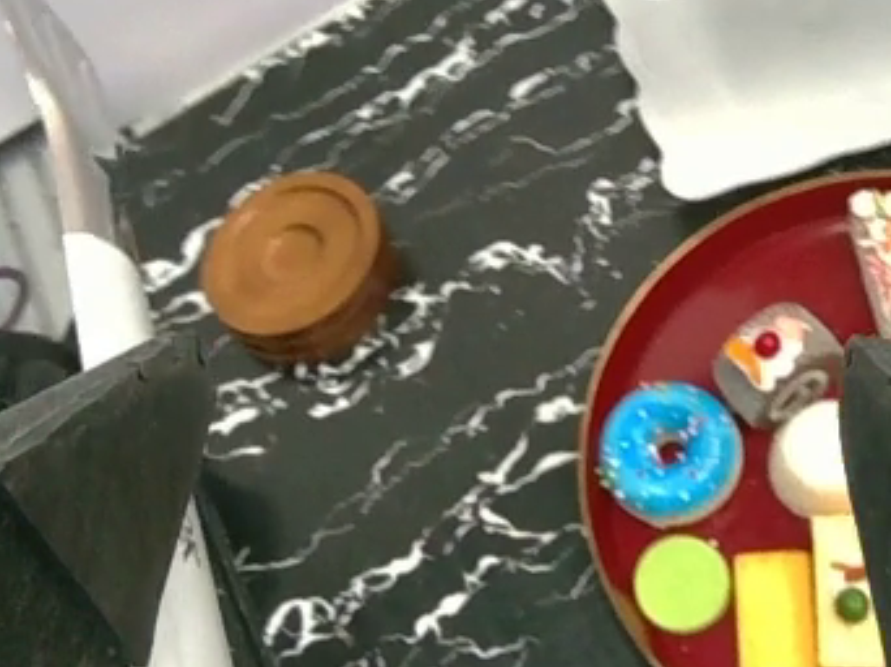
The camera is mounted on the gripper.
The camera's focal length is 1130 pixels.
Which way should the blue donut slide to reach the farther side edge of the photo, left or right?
Left.
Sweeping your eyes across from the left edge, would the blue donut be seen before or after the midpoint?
After.
